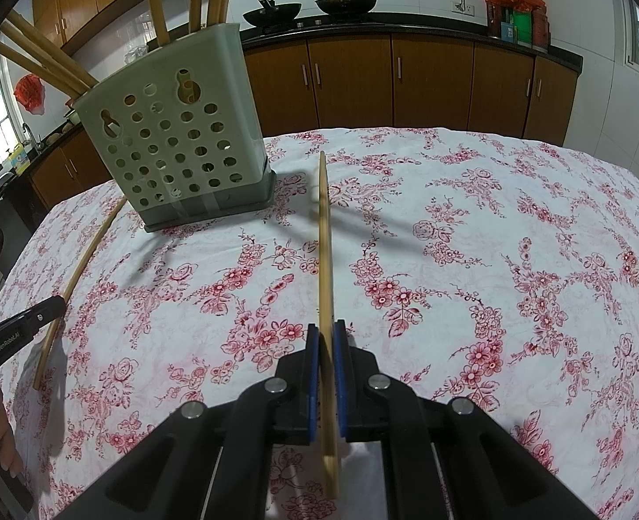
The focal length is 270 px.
[request] How far does the camera sit from the spot at 450,313? Roughly is fine. Spell it out.
[reply] thirteen centimetres
[request] depth of the spot at 276,326
Roughly is fine. Spell it out.
[reply] fourteen centimetres
[request] How much distance separates the camera from the spot at 346,138? Roughly is fine. Spell it out.
[reply] twenty-seven centimetres
[request] camera to the spot at 166,196 longer than camera to the spot at 353,167? Answer yes or no.
[reply] no
[request] How much distance separates the camera from the spot at 130,272? Roughly is fine. Spell it out.
[reply] eighteen centimetres
[request] What depth would a depth sensor at the camera report for the spot at 169,89? Roughly is fine. Spell it out.
[reply] twelve centimetres
